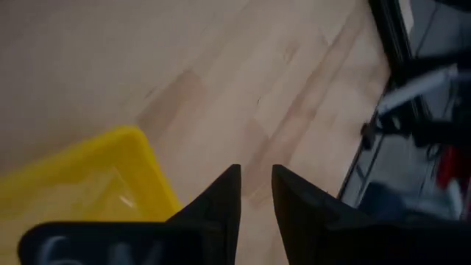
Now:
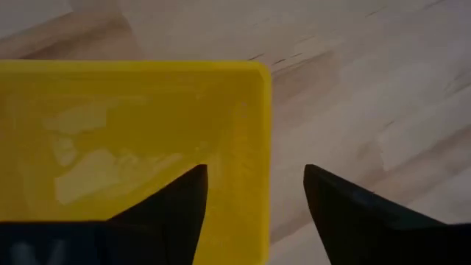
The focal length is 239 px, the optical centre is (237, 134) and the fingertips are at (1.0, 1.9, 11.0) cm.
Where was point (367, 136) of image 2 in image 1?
[246, 118]
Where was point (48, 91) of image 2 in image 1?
out of view
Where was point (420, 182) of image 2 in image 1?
[295, 132]
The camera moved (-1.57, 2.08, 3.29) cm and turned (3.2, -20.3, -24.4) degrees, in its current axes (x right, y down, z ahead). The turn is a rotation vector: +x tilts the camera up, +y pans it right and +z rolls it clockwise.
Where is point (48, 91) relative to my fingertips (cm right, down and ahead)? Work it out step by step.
Same point in image 1: out of view, so can't triangulate
Depth ≈ 15.0 cm
Right of the camera = (x - centre x) · depth / focal length = (48 - 237) · 15.0 / 239 = -11.9 cm
Down from the camera = (y - centre y) · depth / focal length = (91 - 134) · 15.0 / 239 = -2.7 cm
From the fingertips = (right, down, depth) - fingertips = (-11.9, -2.7, 15.0) - (1.0, 1.9, 11.0) = (-12.9, -4.6, 4.0) cm
Between the fingers? no
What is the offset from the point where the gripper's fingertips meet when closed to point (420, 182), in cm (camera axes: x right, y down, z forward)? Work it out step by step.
Same point in image 1: (295, 132)
Lens distortion: small, but the shift is too small to rely on once the turn is undone
Depth ≈ 25.5 cm
Right of the camera ≈ 19.8 cm
Down from the camera ≈ 5.1 cm
From the fingertips = (right, down, depth) - fingertips = (19.8, 5.1, 25.5) - (1.0, 1.9, 11.0) = (18.8, 3.2, 14.5) cm
Between the fingers? no
